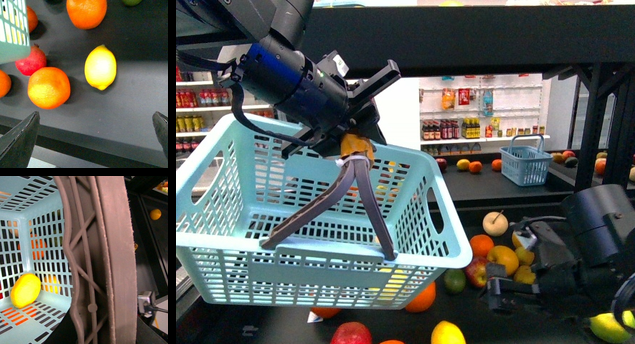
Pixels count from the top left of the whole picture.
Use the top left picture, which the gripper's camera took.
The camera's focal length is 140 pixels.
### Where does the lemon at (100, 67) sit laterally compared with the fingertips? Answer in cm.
right: 2.3

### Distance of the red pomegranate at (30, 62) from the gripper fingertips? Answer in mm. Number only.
277

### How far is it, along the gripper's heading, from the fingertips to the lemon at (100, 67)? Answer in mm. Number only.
176

